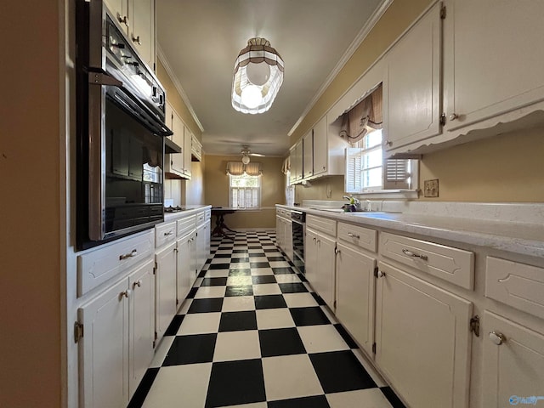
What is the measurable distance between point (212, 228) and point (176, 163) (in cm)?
427

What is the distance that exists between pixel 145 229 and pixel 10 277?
1.77 ft

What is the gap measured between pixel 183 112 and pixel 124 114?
2783 mm

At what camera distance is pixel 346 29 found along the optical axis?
1949 mm

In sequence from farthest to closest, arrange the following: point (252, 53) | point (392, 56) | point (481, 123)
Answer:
point (252, 53) > point (392, 56) > point (481, 123)

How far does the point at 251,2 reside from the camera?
169cm

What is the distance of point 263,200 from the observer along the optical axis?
7211 mm

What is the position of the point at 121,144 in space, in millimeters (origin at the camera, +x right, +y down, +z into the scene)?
(-622, -248, 886)

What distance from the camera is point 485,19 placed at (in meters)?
0.88

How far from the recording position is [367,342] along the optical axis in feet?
4.09

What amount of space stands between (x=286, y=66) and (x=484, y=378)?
291 cm

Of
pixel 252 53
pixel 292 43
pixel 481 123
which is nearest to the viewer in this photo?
pixel 481 123

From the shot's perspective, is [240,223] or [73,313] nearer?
[73,313]

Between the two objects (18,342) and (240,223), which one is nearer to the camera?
(18,342)

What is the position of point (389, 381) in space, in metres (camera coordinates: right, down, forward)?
(0.59, 0.89, 1.08)

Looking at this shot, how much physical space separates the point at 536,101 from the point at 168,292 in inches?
82.3

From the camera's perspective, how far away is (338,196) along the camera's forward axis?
288 centimetres

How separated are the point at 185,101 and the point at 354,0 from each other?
2.68 meters

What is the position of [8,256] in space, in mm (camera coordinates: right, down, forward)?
(-769, 152, 623)

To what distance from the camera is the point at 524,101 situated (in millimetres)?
754

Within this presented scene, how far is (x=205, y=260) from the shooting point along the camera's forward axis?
3.23 meters

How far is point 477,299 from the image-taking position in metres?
0.68

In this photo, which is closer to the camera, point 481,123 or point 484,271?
point 484,271
